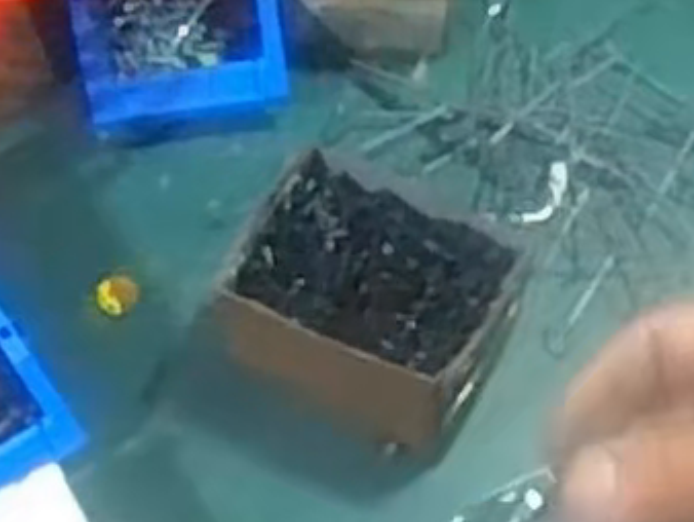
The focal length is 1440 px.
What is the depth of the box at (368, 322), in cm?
76.1
